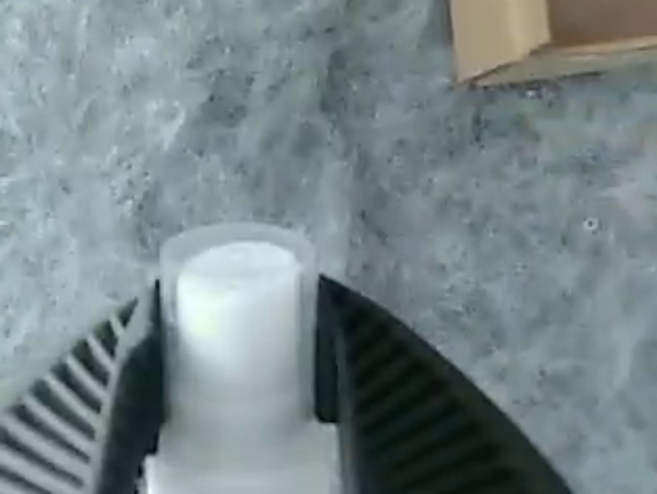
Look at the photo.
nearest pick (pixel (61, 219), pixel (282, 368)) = pixel (282, 368)
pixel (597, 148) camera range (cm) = 17.0
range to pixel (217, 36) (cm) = 17.0
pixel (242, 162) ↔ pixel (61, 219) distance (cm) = 3.5
